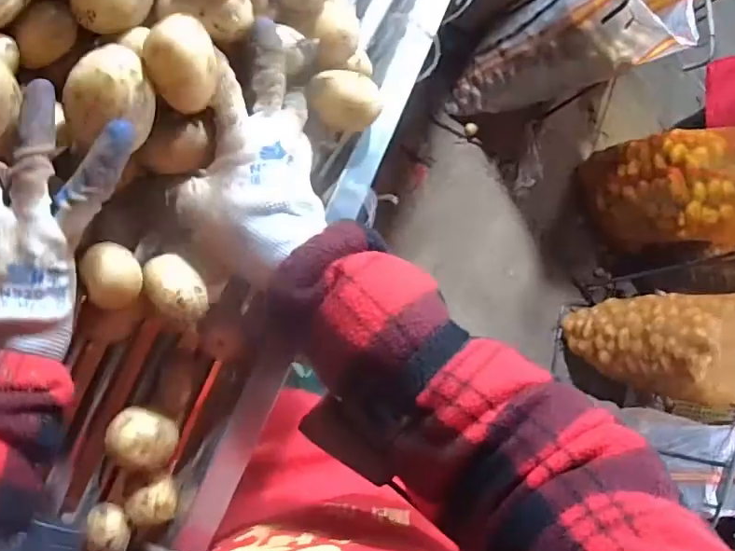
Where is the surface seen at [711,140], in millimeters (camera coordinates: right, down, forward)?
(987, -379, 1386)

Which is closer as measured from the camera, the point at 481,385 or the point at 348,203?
the point at 481,385

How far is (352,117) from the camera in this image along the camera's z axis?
41.8 centimetres

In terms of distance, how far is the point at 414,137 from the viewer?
5.018ft

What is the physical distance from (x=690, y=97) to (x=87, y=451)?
2.940 metres

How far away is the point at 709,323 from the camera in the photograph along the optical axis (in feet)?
4.103

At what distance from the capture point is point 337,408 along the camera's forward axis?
35.7 cm

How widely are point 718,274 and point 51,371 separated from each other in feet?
6.086

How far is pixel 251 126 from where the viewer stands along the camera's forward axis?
1.170ft

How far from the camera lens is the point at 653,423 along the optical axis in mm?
1223

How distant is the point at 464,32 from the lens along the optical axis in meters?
1.529

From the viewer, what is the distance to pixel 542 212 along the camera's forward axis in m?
1.711

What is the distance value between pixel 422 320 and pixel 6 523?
0.896ft

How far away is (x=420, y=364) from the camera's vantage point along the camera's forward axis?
33.0 centimetres

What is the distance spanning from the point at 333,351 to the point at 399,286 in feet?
0.179

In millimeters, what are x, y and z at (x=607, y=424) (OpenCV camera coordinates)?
(133, 80, 288)

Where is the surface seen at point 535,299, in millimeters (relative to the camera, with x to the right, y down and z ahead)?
(506, 69, 1674)

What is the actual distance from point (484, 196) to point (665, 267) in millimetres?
672

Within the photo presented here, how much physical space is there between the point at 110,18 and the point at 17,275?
0.168 m
